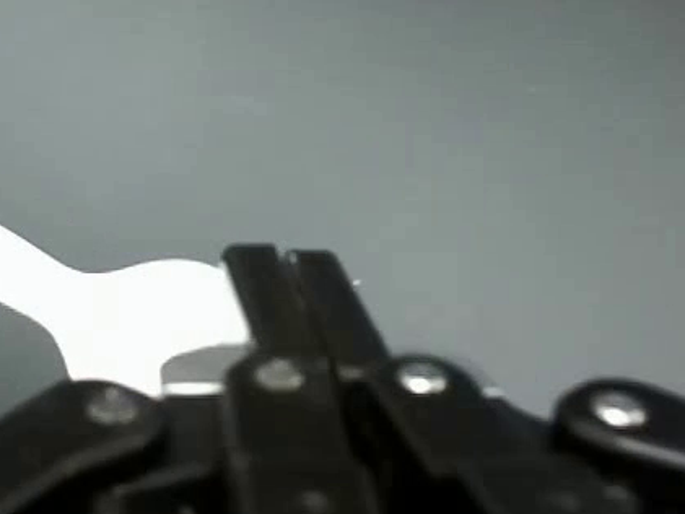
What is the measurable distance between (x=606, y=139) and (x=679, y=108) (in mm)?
26

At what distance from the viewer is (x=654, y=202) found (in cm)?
40.5

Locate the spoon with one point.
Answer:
[2, 269]

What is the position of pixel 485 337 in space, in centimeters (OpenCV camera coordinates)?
(4.2, 2.4, 38.7)

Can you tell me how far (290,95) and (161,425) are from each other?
0.271m

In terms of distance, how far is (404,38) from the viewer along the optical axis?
39.3 centimetres

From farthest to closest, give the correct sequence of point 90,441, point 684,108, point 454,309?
point 684,108, point 454,309, point 90,441

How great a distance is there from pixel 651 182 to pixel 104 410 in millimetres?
313

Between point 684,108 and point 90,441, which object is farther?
point 684,108

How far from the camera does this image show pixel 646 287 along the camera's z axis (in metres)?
0.401

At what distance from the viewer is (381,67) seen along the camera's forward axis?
1.280 feet

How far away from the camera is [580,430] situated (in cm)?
12.8

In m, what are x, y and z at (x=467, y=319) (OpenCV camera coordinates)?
(0.036, 0.019, 0.386)

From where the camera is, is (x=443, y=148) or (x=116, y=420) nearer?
(x=116, y=420)

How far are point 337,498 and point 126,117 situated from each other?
11.09 inches

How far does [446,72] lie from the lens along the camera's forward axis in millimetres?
395

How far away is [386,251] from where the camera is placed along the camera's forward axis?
0.383 m

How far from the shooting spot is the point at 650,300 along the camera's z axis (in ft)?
1.314
